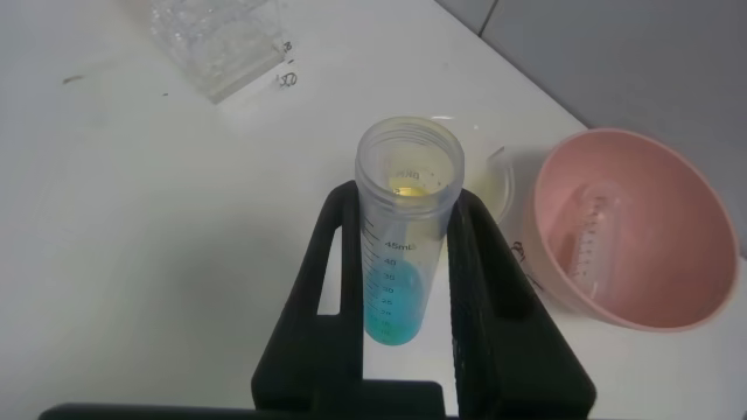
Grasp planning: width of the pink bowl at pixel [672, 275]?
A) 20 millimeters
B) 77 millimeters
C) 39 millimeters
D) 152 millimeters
D
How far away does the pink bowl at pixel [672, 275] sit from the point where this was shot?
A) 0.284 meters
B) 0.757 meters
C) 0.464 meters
A
